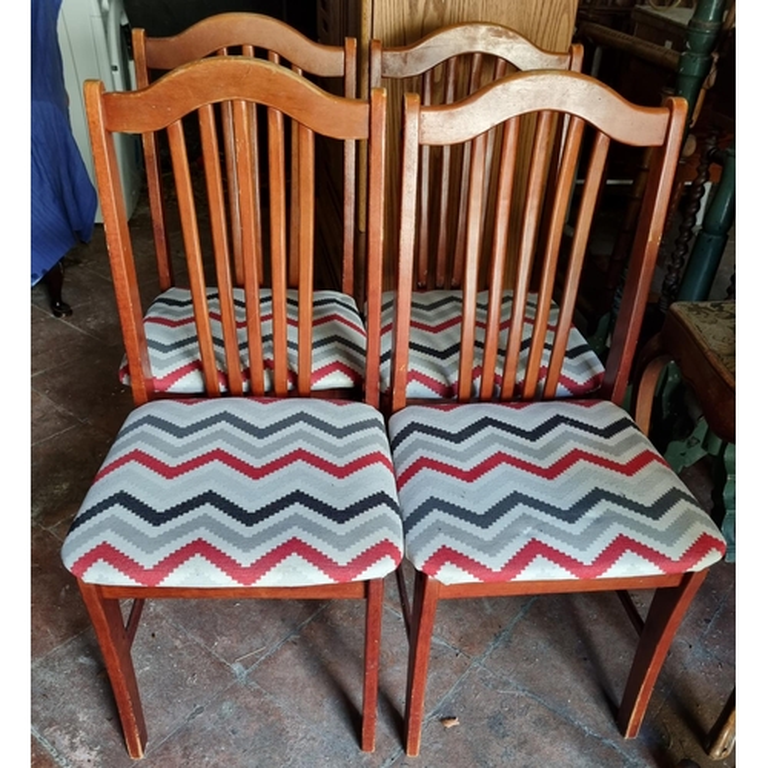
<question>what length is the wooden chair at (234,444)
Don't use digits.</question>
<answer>ninety-one centimetres</answer>
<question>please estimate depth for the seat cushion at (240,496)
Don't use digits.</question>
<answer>one hundred forty-nine centimetres</answer>
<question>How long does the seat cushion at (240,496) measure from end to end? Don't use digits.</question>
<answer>forty-two centimetres</answer>
